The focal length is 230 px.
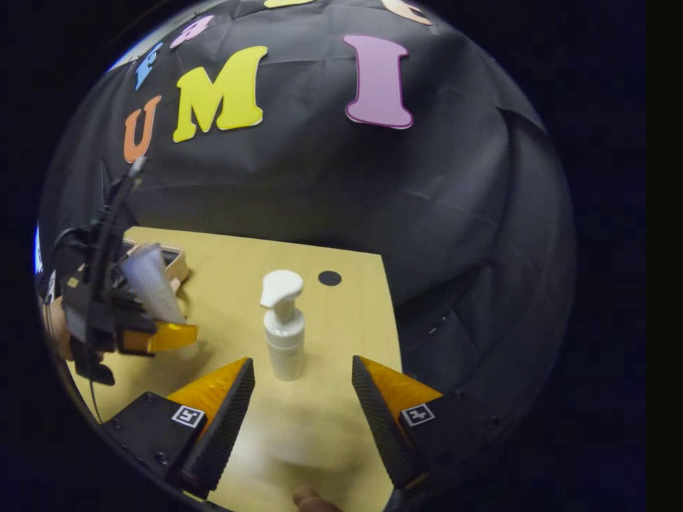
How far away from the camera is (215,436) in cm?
5.2

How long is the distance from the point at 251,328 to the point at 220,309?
0.303ft

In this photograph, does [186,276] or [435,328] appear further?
[435,328]

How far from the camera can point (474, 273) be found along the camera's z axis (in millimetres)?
730

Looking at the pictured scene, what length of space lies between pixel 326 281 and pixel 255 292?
0.160 meters

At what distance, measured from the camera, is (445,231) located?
2.154 ft

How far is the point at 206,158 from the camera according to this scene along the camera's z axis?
558 millimetres

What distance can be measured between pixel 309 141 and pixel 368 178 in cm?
18.7

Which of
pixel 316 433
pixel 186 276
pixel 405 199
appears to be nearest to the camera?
pixel 316 433

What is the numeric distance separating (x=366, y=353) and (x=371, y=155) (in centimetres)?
51.5

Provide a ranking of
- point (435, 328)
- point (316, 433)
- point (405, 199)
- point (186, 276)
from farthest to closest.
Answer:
point (435, 328) > point (405, 199) > point (186, 276) > point (316, 433)

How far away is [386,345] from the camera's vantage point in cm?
38.5

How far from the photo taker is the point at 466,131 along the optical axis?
0.497m

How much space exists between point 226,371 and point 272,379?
0.234 metres

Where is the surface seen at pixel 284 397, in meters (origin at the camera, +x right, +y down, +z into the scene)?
(-0.075, 0.230, 0.273)

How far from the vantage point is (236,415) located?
0.266 feet

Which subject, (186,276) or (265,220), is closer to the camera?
(186,276)

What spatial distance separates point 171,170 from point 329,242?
1.942 ft

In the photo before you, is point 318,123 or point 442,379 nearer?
point 318,123

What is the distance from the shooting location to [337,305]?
1.512ft

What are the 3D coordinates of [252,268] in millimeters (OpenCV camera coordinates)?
(-218, 32, 547)

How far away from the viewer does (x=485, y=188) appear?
1.876ft

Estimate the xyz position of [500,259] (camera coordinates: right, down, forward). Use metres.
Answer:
(0.521, -0.002, 0.634)
